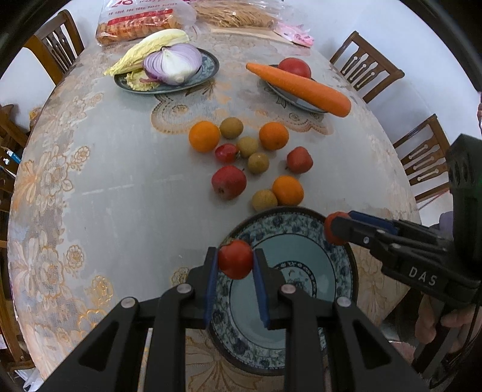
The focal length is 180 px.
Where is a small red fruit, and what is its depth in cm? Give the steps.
Pixel: (226, 153)
Edges: (215, 157), (238, 150)
Size in the image = sqrt((238 - 215)**2 + (157 - 150)**2) = 24 px
Actual size ~ 2.5 cm
Depth = focal length * actual size / size in the image = 180 * 2.5 / 24 = 18.8 cm
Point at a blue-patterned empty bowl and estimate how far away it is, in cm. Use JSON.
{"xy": [337, 265], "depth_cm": 18.2}
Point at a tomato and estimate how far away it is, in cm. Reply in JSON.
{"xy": [294, 68], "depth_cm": 24.5}
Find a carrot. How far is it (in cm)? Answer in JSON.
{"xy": [301, 86], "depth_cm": 22.7}
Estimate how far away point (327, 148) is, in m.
0.255
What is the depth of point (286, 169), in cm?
22.1
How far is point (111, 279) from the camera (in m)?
0.138
